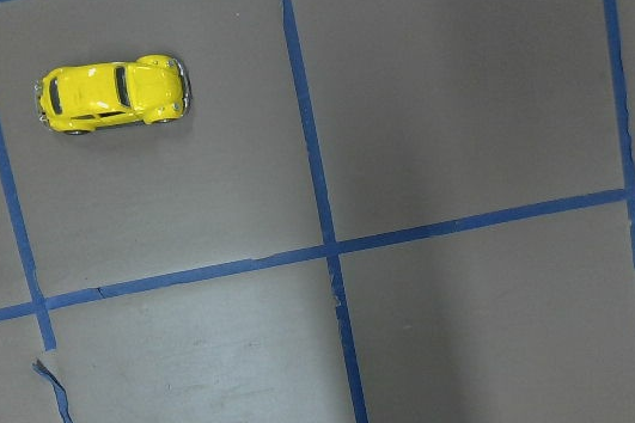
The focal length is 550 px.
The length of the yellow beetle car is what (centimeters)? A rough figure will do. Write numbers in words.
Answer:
Twelve centimetres
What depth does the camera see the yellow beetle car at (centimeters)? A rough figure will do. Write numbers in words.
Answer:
Forty centimetres
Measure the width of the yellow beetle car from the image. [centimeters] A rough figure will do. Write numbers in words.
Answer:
Four centimetres
